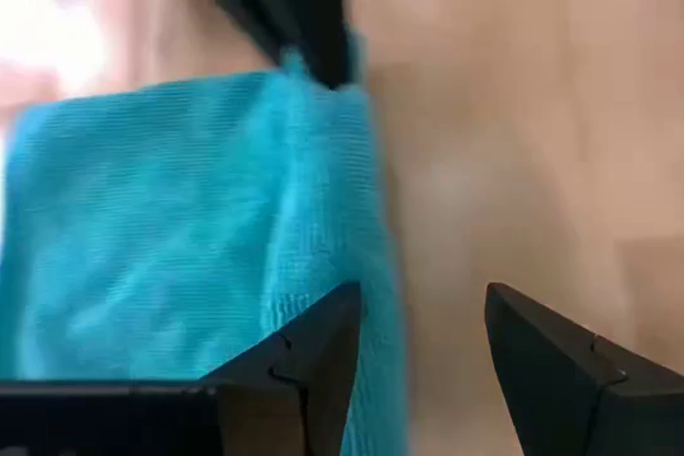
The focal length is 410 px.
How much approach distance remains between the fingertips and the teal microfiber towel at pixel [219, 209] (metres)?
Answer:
Roughly 0.05 metres
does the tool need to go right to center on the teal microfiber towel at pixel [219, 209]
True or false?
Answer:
False
